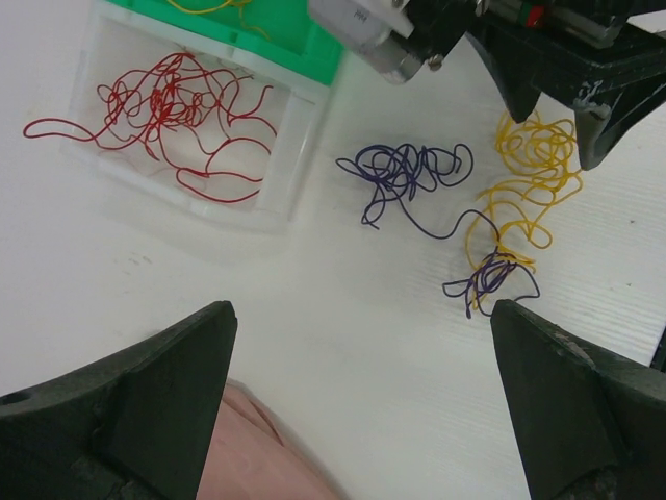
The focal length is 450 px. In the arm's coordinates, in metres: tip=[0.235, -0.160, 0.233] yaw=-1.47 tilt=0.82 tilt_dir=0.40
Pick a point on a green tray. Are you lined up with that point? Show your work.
Green tray: pixel (288, 30)
Where the gripper would land if lowered vertically: (446, 245)
Error right in the picture ≈ -0.131 m
Error up in the picture ≈ 0.176 m
Picture right, in the arm's axes = (cos(yaw), sin(yaw)) = (cos(-1.47), sin(-1.47)) = (0.101, -0.995)
Picture up, in the arm's axes = (-sin(yaw), cos(yaw)) = (0.995, 0.101)
Move = error right · picture right + error up · picture up = -0.131 · (0.101, -0.995) + 0.176 · (0.995, 0.101) = (0.162, 0.148) m
Target = tip + move = (0.235, -0.160) + (0.162, 0.148) = (0.397, -0.012) m
Distance to move = √(0.162² + 0.148²) = 0.219 m
Lined up (within 0.02 m)? 0.219 ≥ 0.02, so no
